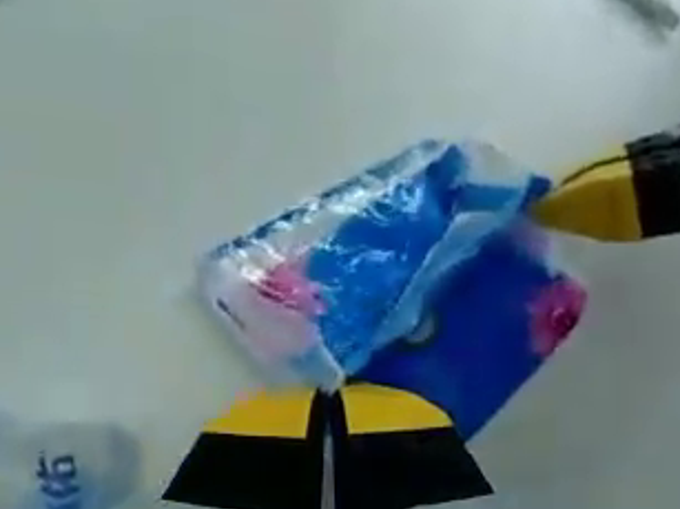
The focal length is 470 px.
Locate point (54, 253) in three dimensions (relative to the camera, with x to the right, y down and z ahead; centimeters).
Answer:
(-10.6, 0.3, 15.3)

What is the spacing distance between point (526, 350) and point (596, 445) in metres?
0.063

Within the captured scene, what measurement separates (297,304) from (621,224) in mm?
120

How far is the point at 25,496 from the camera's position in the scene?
0.105 meters

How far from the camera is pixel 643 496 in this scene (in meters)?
0.169

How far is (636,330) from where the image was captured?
211mm

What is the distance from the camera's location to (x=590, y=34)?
0.361 m

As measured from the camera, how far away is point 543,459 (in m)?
0.168

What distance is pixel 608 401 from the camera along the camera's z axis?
0.188 m

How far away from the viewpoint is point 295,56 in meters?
0.234

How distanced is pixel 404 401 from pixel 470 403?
0.239 feet

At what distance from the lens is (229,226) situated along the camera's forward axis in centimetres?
17.9

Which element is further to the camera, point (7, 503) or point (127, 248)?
point (127, 248)

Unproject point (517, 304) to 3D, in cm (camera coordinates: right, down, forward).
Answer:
(7.2, 2.2, 18.3)

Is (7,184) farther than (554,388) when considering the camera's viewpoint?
No

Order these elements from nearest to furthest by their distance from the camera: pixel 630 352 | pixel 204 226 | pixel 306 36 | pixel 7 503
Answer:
pixel 7 503
pixel 204 226
pixel 630 352
pixel 306 36

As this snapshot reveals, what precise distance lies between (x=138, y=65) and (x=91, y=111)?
0.122ft

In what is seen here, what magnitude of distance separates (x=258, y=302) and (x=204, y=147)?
0.080m

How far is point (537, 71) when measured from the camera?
29.4cm

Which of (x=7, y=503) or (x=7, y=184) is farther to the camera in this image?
(x=7, y=184)

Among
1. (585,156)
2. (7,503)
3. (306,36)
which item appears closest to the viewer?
(7,503)

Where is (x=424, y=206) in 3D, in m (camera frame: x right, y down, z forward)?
(0.034, -0.019, 0.189)
